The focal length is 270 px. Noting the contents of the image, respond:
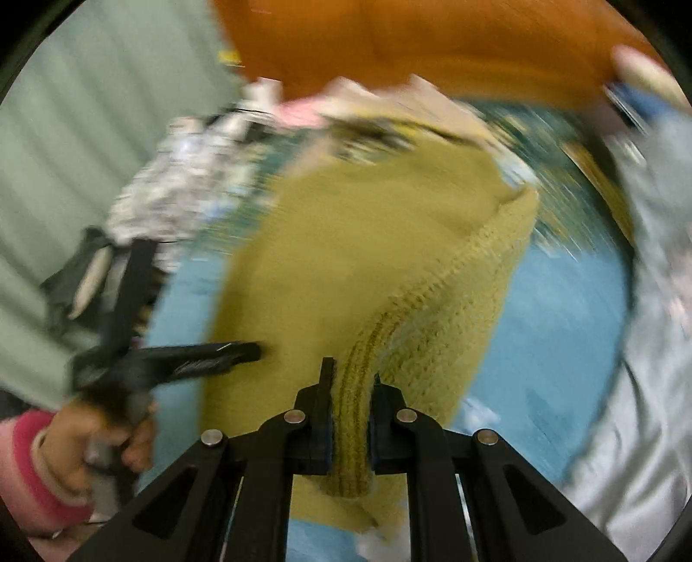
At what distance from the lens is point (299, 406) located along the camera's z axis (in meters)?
0.085

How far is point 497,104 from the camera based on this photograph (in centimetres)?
44.1

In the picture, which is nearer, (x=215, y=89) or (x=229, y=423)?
(x=229, y=423)

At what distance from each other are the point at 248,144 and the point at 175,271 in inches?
15.99

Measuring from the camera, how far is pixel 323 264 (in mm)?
312

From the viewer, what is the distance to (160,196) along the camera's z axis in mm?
527

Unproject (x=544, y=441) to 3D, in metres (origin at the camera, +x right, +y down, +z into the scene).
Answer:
(0.187, 0.136, 0.170)

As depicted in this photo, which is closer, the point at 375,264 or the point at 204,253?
the point at 375,264

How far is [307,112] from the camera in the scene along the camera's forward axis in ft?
1.882

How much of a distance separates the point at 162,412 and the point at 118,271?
0.918ft

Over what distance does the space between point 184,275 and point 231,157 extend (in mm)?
362

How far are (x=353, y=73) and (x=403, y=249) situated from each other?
0.562 meters

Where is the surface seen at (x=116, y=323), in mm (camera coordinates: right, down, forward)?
(-136, 16, 114)

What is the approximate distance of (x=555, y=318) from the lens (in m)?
0.221

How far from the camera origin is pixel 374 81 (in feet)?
1.699

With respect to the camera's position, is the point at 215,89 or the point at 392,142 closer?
the point at 392,142

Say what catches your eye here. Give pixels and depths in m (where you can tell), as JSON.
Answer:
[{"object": "orange wooden headboard", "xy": [411, 47]}, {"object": "grey-and-white patterned garment", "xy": [186, 181], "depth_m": 0.498}]

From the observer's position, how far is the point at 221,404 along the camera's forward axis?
266mm
